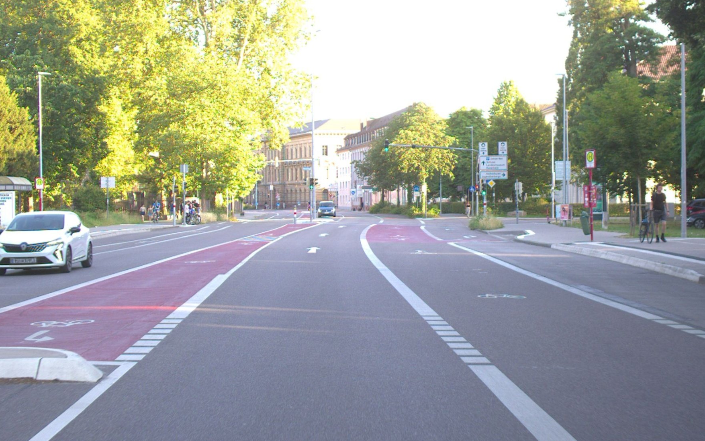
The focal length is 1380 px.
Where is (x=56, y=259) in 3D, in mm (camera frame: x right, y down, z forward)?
(-6724, 874, 31286)

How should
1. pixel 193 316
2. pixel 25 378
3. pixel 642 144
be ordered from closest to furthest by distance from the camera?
pixel 25 378 < pixel 193 316 < pixel 642 144

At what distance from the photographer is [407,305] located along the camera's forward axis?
67.5 ft

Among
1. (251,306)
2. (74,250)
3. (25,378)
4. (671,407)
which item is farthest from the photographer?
(74,250)

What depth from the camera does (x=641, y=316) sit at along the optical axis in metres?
19.1

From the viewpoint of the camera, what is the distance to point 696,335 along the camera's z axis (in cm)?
1645

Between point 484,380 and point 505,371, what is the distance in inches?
32.6

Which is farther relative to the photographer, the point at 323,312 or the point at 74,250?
the point at 74,250

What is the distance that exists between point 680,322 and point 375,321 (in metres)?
4.08

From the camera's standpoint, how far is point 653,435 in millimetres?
9212

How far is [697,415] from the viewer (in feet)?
33.4

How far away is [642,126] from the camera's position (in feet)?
175

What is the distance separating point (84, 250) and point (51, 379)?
20.9 meters

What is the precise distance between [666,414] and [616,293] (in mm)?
14250

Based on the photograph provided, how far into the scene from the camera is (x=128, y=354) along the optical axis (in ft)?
45.3

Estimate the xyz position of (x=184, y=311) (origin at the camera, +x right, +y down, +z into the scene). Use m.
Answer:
(-2.32, 1.25, 19.02)

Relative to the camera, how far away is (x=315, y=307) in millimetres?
20145

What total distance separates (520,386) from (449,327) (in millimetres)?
5483

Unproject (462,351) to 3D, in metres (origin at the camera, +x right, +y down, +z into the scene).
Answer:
(1.15, 1.36, 14.37)

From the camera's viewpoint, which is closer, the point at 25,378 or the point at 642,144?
the point at 25,378

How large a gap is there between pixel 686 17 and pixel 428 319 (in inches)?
441

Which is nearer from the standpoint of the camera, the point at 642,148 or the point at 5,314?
the point at 5,314

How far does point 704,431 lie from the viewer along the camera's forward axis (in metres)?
9.41
